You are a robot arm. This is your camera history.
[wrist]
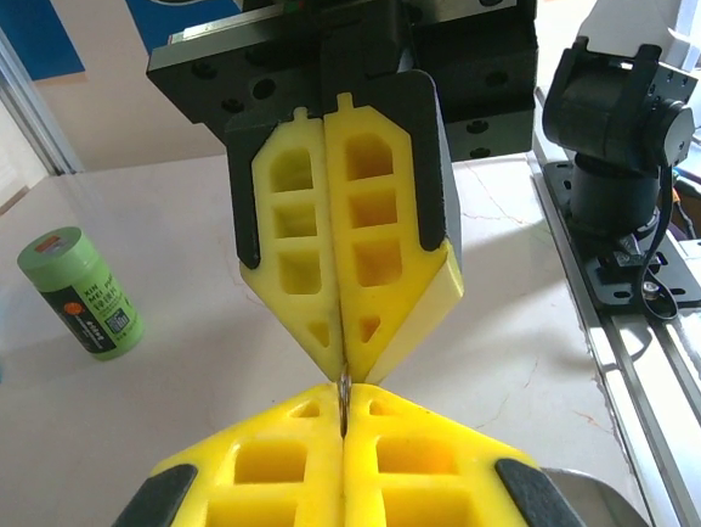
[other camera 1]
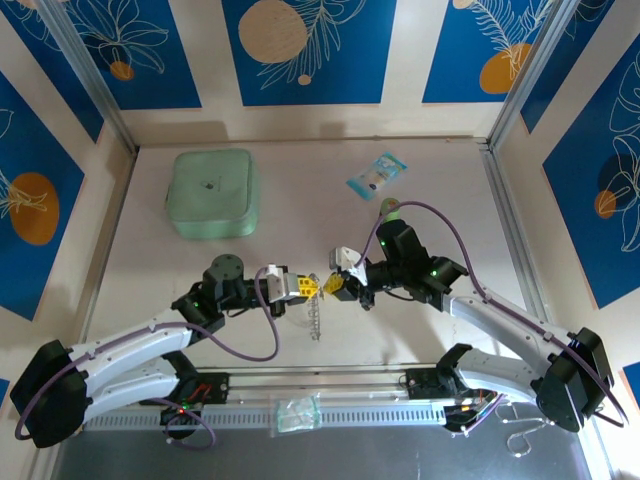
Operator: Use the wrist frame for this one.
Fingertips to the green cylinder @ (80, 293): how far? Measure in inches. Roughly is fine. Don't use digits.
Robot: Thirteen inches.
